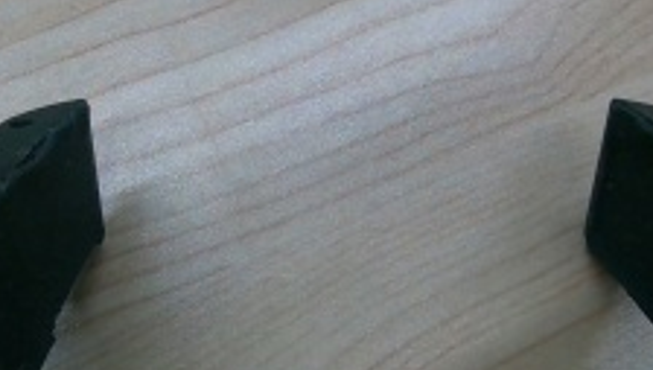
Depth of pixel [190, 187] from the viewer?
Approximately 10 centimetres
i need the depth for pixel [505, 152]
Approximately 11 centimetres
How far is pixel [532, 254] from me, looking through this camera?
Approximately 10 centimetres
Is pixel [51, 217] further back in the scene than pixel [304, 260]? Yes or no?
No
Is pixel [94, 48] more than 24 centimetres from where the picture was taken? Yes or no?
No
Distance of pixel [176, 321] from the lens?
Approximately 9 centimetres
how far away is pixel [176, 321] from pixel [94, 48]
Approximately 5 centimetres
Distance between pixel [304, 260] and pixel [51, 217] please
Approximately 4 centimetres
